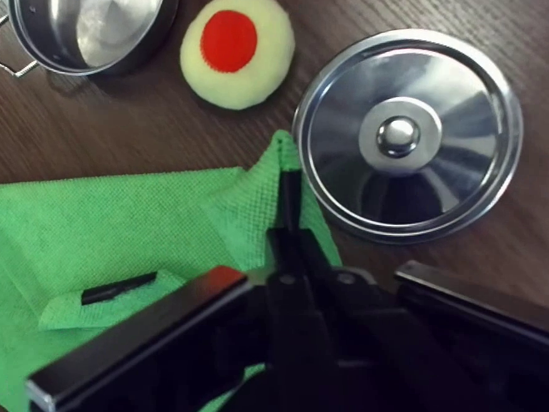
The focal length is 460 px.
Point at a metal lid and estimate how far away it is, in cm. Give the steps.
Position in the image: (399, 134)
Edge pixels: (362, 40), (457, 229)
Apparent span = sqrt((457 - 362)**2 + (229 - 40)**2) = 212 px
Real span ~ 9.7 cm
Depth = focal length * real span / apparent span = 460 * 9.7 / 212 = 21.0 cm
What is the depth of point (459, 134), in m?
0.203
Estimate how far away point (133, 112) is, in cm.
26.9
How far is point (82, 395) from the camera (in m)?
0.084
